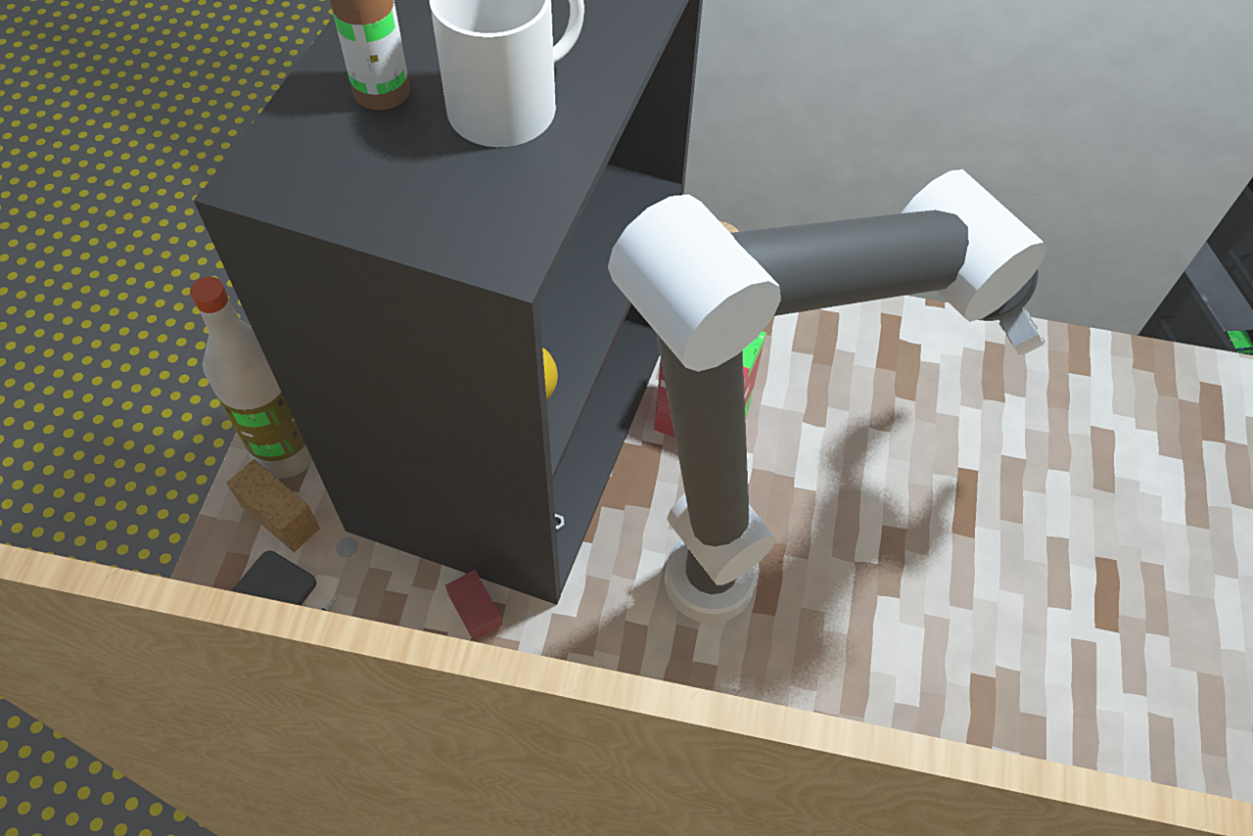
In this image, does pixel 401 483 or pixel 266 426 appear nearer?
pixel 401 483

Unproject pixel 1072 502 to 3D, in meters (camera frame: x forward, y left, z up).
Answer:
(1.260, -0.512, -0.097)

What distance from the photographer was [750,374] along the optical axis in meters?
1.17

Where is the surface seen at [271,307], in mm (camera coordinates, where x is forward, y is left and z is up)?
(850, 275, 85)

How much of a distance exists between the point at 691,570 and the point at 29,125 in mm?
2449

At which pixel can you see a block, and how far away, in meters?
[474, 605], 1.149 meters

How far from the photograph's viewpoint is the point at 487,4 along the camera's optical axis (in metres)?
0.78

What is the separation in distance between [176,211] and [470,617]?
74.64 inches

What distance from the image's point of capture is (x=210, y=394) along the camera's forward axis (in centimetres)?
237.7

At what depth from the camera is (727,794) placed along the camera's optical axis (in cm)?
71.7

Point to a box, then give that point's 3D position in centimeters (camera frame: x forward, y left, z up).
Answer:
(273, 505), at (116.9, 37.6, -9.3)

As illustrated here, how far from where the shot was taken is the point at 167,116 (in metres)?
2.81

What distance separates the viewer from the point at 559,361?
1.01m

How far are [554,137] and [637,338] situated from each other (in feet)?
1.85

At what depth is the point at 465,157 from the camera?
788 mm

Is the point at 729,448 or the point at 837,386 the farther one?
the point at 837,386

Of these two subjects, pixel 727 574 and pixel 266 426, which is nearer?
pixel 727 574

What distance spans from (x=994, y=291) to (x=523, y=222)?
1.095 ft

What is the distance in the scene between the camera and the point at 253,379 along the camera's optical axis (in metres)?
1.09
